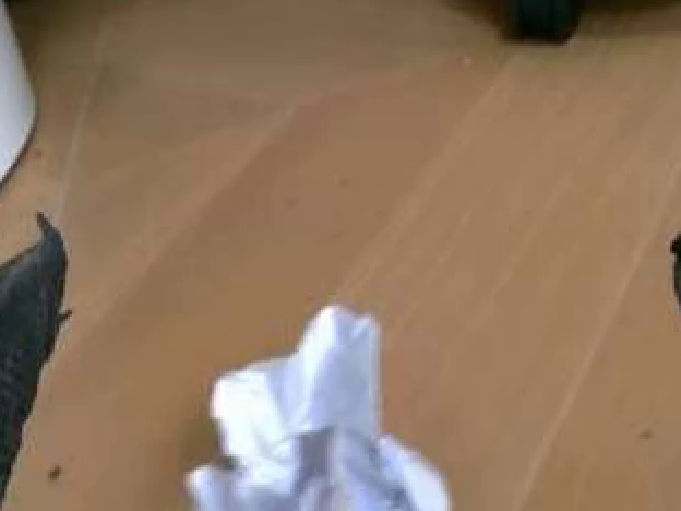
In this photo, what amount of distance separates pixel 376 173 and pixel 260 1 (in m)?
0.294

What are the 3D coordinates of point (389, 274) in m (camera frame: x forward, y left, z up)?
(0.437, -0.029, -0.009)

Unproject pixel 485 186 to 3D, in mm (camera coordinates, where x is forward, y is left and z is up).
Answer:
(471, -94, 34)

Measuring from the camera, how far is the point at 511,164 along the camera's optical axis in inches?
18.85

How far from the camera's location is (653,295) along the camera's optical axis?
0.387 m

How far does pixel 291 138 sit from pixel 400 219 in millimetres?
127

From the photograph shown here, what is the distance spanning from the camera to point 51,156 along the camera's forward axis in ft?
2.022

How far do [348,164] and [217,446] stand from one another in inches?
7.83

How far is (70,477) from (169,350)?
0.265 ft

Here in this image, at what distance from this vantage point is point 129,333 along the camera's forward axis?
45.0cm

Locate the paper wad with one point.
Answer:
(300, 498)

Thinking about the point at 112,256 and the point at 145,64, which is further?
the point at 145,64

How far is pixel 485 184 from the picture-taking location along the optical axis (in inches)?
18.53

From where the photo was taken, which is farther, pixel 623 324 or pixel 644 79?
pixel 644 79

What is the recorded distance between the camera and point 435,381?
37.9cm

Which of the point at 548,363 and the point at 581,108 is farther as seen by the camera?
the point at 581,108

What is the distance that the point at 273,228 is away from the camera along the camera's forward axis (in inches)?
19.12

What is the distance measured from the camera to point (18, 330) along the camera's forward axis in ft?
0.325
